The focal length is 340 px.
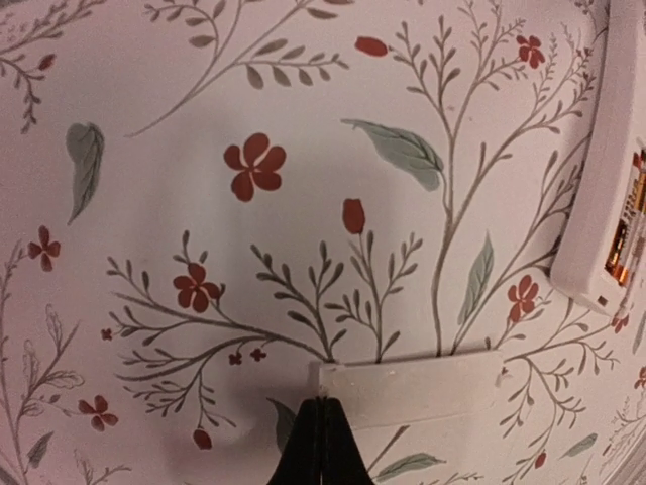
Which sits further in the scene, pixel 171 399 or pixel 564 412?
pixel 564 412

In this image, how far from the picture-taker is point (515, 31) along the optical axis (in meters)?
0.094

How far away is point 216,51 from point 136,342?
0.084 meters

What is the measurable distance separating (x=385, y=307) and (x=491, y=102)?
7.2cm

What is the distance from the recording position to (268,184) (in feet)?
0.287

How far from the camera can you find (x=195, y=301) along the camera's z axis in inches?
3.45

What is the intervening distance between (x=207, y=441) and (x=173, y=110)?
3.87 inches

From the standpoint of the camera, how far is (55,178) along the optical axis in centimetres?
7.8

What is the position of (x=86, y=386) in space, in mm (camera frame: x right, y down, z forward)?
(-74, 47, 85)

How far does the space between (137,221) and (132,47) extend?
0.050 m

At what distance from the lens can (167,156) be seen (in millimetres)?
83

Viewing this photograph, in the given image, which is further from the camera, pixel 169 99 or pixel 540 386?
pixel 540 386

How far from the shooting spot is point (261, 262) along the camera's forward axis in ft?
0.293

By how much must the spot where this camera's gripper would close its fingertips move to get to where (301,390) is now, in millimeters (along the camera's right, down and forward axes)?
(-6, -8, 2)

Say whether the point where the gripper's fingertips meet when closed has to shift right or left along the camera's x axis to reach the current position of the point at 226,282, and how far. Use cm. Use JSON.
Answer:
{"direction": "left", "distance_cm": 2.5}

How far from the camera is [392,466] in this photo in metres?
0.102

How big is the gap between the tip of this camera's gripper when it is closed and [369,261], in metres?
0.048

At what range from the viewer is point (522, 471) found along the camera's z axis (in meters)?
0.115

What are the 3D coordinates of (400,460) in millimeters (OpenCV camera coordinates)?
(28, 79, 102)

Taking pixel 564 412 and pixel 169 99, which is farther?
pixel 564 412

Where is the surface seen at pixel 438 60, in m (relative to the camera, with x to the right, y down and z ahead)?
(0.036, -0.054, 0.091)

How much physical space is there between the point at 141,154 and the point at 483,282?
0.351 ft

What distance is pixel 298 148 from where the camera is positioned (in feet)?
0.287

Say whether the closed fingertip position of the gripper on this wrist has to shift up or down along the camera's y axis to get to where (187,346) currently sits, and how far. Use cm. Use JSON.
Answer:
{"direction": "up", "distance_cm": 2.2}

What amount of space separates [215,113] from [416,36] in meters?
0.063
